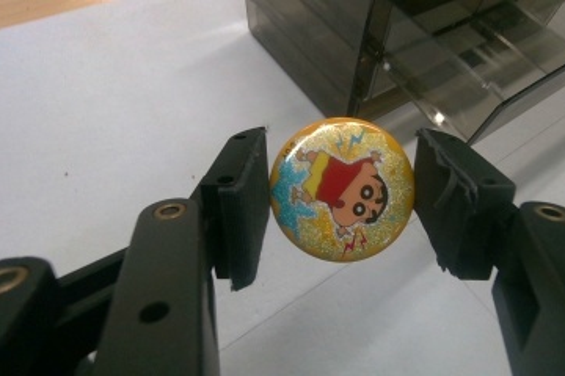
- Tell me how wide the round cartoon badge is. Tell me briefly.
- 4.1 cm, roughly.
